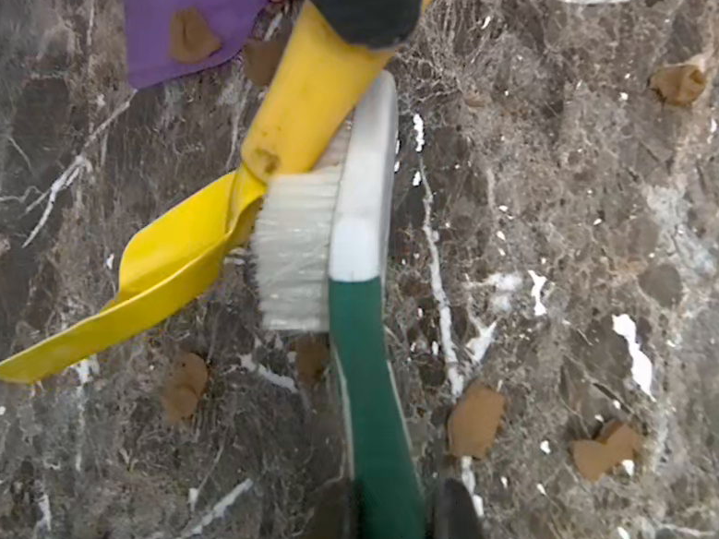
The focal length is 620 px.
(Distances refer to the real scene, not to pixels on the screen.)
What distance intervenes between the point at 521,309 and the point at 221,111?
0.202 metres

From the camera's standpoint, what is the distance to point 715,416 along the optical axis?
25.1 cm

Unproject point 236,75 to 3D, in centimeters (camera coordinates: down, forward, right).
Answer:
(-10.8, 35.8, -7.2)

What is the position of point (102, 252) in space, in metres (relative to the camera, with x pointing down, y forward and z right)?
(-0.013, 0.408, -0.163)

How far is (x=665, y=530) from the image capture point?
26.1 cm

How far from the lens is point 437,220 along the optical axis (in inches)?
11.87

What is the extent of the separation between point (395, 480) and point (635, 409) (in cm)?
20.2

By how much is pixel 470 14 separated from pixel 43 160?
313mm

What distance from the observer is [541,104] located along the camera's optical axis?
0.904 ft

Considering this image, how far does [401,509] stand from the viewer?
92mm

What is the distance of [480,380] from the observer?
11.60 inches

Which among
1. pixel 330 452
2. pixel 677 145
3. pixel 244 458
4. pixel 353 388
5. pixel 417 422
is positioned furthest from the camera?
pixel 244 458

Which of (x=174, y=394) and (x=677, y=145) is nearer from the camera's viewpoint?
(x=677, y=145)

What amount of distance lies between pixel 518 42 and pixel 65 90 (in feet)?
1.033

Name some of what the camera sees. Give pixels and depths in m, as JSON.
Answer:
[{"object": "purple trowel", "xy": [156, 13], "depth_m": 0.360}, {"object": "white-bristled brush", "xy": [296, 245], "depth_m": 0.131}]

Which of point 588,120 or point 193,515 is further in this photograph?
point 193,515

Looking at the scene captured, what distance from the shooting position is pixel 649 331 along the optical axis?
26.0cm

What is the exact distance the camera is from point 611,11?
25.9cm
